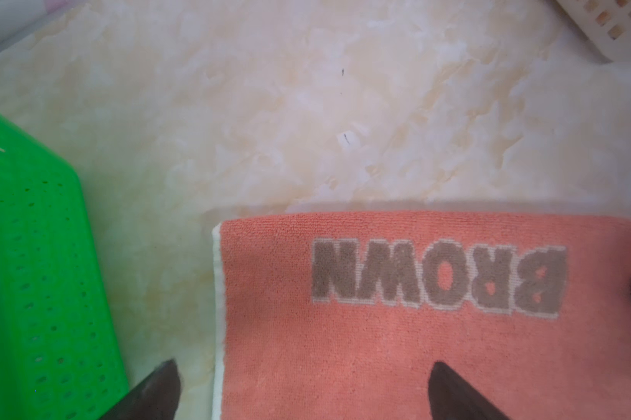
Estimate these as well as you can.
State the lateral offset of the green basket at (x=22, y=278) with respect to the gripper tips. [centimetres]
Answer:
12.1 to the left
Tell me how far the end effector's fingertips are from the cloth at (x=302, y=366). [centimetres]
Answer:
7.3
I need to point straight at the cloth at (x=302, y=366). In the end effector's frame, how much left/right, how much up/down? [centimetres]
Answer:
0.2 to the right / 5.6 down
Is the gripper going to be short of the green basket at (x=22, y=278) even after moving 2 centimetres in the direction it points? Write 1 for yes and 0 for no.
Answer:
1
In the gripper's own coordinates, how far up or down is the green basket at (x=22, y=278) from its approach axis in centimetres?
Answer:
1.9 up
